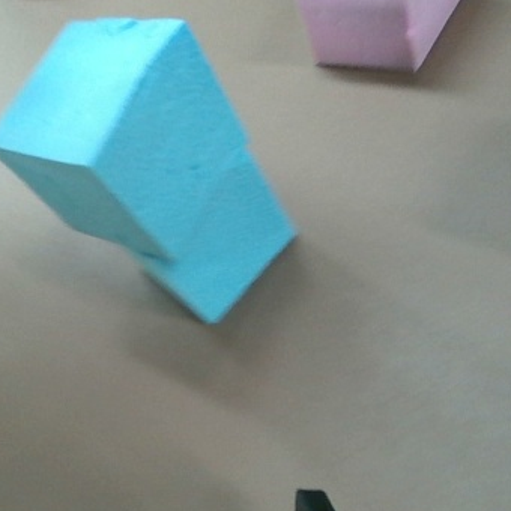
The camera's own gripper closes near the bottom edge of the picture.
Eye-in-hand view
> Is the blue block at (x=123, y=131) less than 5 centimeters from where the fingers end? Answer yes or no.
no
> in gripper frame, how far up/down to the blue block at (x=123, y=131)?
up: 10.8 centimeters
